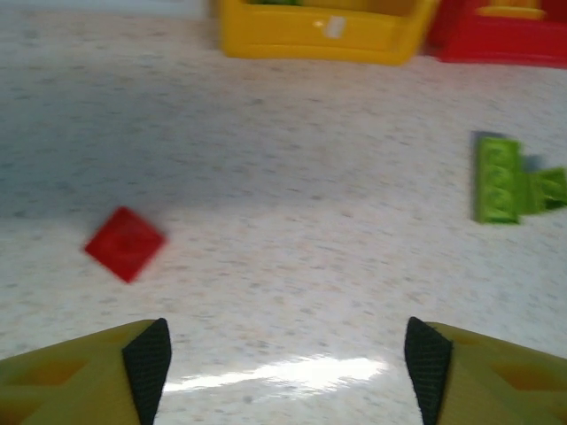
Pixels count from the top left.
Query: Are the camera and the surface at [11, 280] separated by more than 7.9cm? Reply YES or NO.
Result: YES
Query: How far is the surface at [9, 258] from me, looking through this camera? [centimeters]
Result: approximately 19.2cm
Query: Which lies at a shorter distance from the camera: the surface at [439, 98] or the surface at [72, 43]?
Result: the surface at [72, 43]
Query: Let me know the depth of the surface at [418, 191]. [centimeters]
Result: approximately 25.0cm
